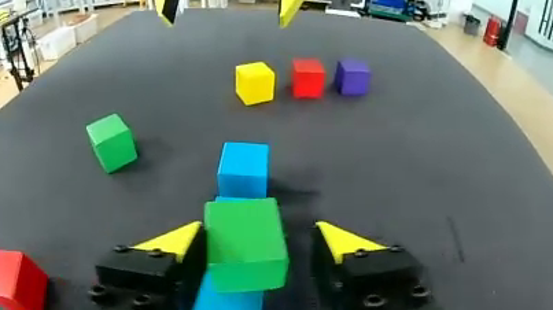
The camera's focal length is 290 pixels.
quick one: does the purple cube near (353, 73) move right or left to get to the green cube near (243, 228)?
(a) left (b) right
a
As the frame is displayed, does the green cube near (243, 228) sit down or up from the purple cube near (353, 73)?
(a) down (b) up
a
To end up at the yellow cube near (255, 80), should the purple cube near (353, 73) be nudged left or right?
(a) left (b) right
a
